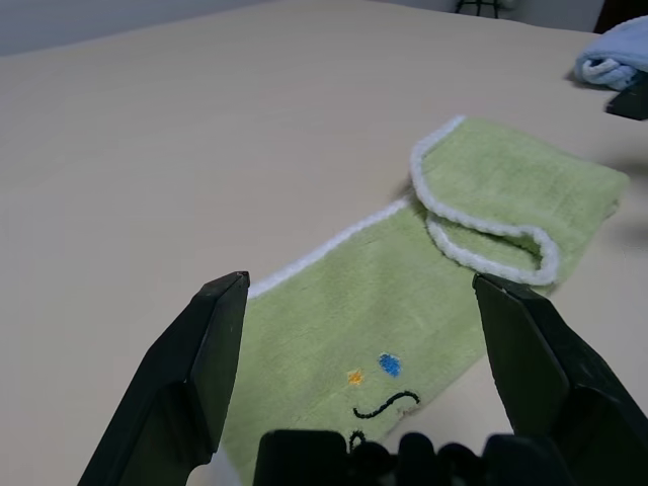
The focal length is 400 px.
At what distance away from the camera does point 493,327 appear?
0.347ft

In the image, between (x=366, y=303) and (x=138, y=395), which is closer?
(x=138, y=395)

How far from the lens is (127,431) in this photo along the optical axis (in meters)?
0.07

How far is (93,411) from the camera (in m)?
0.20

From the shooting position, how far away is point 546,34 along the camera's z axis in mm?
650

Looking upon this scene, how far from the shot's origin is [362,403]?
0.605 feet

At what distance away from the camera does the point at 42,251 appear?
0.30m

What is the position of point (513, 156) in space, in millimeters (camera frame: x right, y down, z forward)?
(140, -68, 289)

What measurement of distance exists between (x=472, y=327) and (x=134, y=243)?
24.0cm

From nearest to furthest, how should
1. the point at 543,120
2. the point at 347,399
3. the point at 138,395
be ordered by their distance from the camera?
the point at 138,395, the point at 347,399, the point at 543,120

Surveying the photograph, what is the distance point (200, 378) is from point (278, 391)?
12.2 centimetres

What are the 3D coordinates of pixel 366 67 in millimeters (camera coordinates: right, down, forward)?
(64, -264, 572)

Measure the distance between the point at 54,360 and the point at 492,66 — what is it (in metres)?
0.60

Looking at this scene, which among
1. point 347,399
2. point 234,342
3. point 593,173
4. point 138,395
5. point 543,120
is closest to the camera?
point 138,395

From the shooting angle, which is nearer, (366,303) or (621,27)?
(366,303)

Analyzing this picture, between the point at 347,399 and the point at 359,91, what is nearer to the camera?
the point at 347,399

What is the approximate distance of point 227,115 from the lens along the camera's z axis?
0.47 m

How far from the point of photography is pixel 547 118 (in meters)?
0.41

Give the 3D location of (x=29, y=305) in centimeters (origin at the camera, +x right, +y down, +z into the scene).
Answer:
(-18.7, 3.5, 25.6)

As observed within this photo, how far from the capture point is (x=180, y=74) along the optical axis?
23.69 inches

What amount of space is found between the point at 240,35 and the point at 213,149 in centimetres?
47.1

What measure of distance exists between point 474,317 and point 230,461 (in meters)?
0.14

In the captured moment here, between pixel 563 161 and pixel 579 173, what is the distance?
0.01 metres
